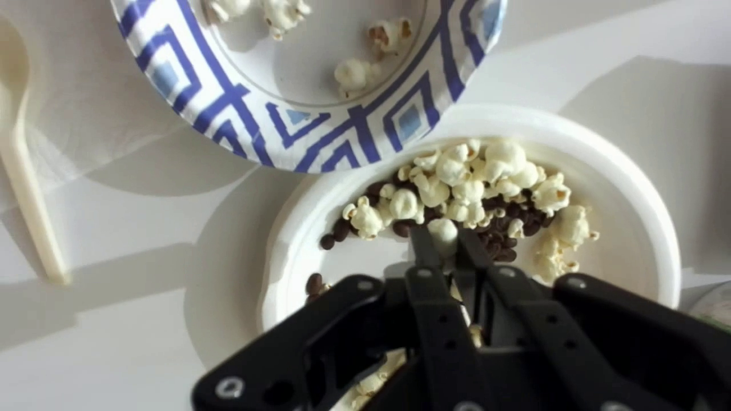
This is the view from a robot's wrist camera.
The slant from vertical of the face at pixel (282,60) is 90 degrees.
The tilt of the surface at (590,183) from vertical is 58 degrees.
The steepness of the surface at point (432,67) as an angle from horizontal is 64 degrees.
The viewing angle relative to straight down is 21 degrees.
